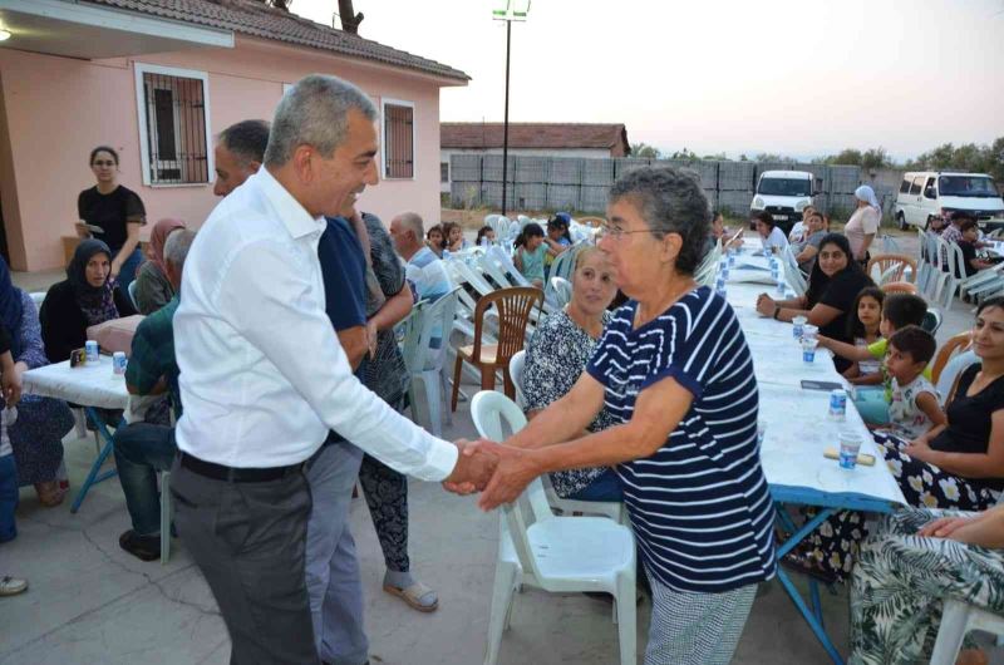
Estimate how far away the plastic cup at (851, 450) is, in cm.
257.4
